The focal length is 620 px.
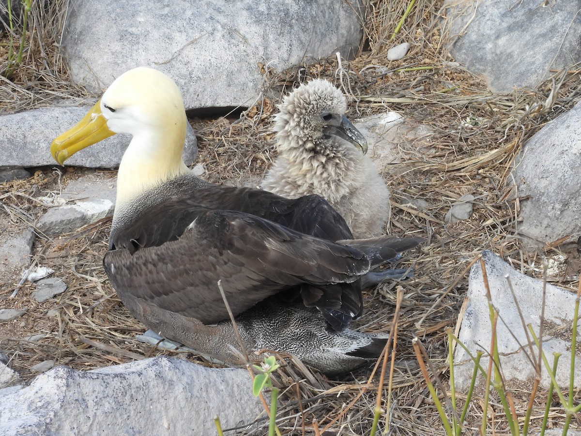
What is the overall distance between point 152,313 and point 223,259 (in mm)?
721

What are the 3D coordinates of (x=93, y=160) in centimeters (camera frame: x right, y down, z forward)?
(-156, -46, 490)

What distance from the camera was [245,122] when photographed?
17.6 ft

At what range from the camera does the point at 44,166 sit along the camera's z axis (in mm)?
4852

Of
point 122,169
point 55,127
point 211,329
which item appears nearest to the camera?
point 211,329

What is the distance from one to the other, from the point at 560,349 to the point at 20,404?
7.52 ft

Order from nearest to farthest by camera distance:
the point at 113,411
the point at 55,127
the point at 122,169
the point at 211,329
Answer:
the point at 113,411, the point at 211,329, the point at 122,169, the point at 55,127

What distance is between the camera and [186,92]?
17.3ft

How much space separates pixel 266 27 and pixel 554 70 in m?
2.47

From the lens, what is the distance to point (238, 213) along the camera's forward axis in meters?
2.93

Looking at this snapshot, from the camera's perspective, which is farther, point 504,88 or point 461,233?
point 504,88

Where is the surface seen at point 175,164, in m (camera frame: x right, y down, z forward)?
(-0.70, -0.33, 3.78)

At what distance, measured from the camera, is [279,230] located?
9.16ft

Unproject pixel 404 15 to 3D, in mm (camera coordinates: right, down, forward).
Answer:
(1086, -1928, 5895)

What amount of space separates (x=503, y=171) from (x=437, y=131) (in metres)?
0.74

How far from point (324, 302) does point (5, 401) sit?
4.43 ft

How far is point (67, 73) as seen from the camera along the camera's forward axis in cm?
560

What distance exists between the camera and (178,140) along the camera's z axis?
369 cm

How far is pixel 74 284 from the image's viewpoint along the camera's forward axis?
394 centimetres

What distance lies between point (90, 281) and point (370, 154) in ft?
7.77

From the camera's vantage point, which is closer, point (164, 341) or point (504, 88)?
point (164, 341)

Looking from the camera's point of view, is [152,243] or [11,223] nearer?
[152,243]

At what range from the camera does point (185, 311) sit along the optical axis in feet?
10.4
